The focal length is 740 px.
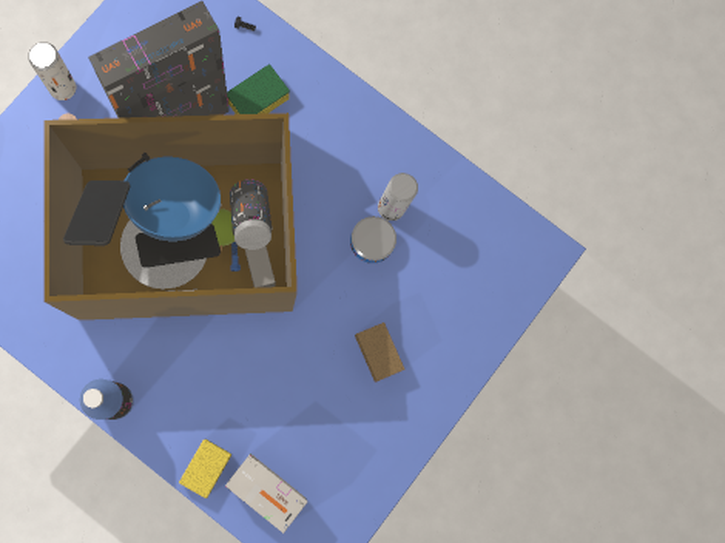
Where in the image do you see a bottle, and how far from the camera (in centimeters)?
[107, 400], 116.7 centimeters

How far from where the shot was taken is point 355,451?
1354 mm

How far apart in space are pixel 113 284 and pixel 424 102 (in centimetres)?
128.9

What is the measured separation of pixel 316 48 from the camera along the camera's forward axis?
4.924ft

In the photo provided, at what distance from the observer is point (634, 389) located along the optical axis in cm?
223.1

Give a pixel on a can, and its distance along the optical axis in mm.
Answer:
[372,239], 1401 mm

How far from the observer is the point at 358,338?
1363mm

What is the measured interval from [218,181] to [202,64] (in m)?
0.260

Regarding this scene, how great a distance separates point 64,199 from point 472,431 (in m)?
1.357

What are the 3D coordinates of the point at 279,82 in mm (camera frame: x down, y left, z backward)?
(-363, 161, -1437)

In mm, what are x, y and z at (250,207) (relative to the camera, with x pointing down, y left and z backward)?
(-112, 197, -1289)

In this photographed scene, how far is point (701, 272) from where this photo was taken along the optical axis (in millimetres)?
2329

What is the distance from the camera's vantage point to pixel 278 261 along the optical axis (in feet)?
4.602

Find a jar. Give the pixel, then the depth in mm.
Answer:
(250, 215), 1277 mm

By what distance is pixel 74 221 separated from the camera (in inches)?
45.75

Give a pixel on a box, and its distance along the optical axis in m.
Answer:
(167, 68), 1.168 m

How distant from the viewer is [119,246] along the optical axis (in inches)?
53.91
